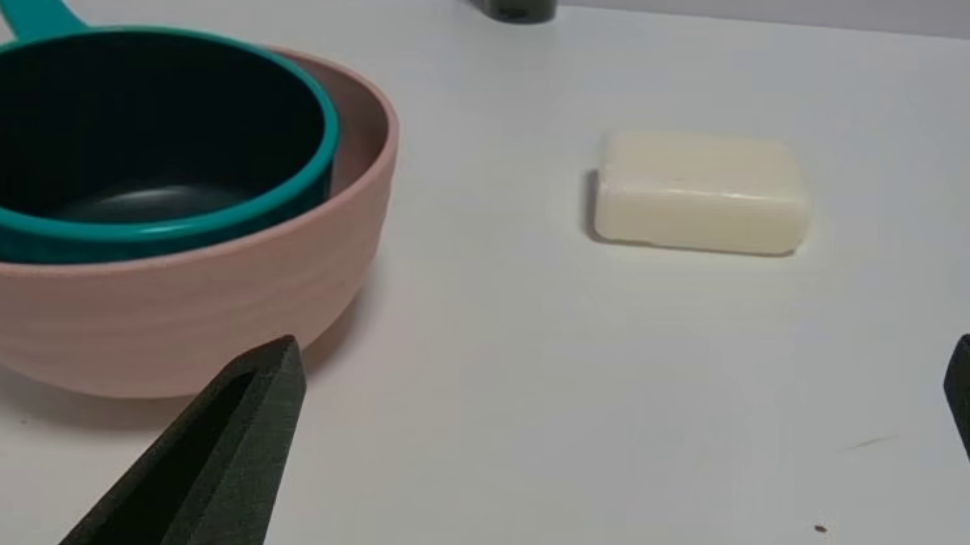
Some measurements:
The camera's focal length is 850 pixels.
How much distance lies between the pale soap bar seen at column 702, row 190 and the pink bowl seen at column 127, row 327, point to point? Roughly 21.8 cm.
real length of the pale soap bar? Roughly 8.4 cm.
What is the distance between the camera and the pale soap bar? Roughly 33.7 cm.
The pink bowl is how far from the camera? Roughly 21.2 cm.
